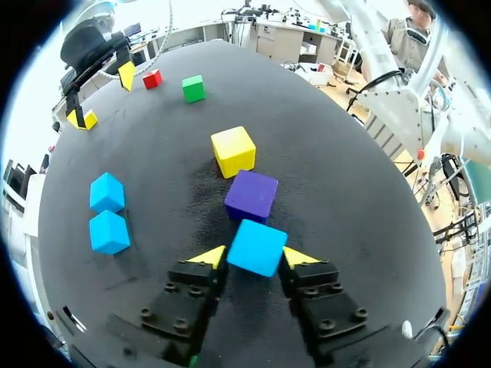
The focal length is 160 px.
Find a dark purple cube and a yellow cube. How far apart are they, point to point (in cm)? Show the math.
Dark purple cube: pixel (252, 195), depth ≈ 11.0 cm
Yellow cube: pixel (234, 150), depth ≈ 12.6 cm
Offset in the image plane ≈ 3.8 cm
Depth offset = 12.6 - 11.0 = 1.6 cm
Total distance = √(offset in the image plane² + depth offset²) = √(3.8² + 1.6²) = 4.1 cm
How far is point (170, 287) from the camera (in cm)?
6.0
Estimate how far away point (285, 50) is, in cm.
130.4
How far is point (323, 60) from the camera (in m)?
1.591
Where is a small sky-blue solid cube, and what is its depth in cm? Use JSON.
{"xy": [257, 247], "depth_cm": 9.2}
